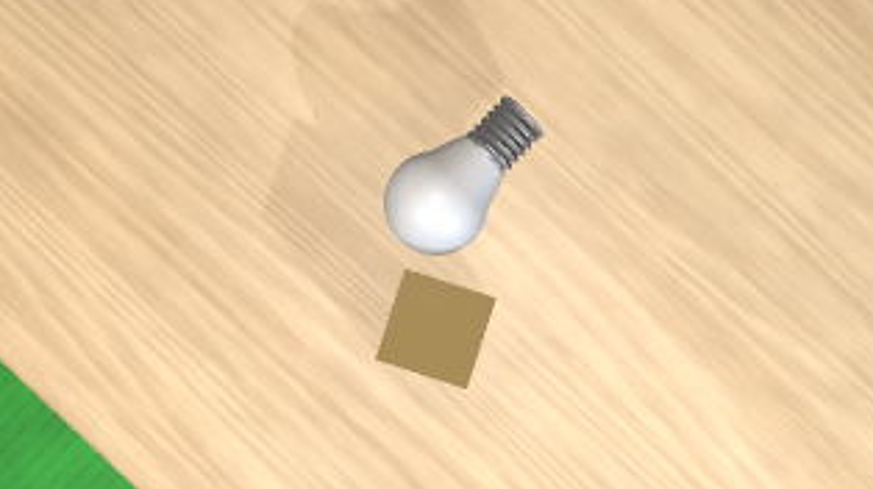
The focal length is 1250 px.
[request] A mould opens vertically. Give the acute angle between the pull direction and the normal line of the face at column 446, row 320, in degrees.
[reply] approximately 0 deg
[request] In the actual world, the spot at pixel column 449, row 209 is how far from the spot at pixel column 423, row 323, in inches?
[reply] approximately 1.9 in
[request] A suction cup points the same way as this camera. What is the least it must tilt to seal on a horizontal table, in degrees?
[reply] approximately 3 deg
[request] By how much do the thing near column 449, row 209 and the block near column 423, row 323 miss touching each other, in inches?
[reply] approximately 0.4 in
